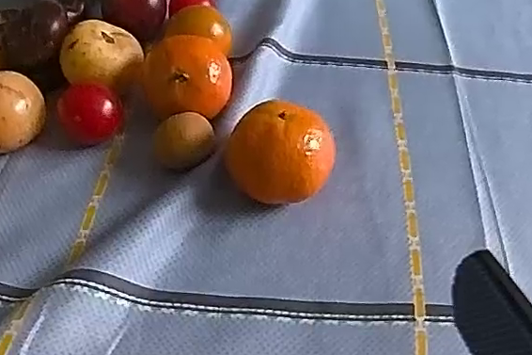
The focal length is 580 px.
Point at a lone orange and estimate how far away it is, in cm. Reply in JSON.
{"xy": [280, 151], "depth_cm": 24.5}
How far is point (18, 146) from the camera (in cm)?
29.4
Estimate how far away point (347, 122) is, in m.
0.308
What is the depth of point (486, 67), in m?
0.337
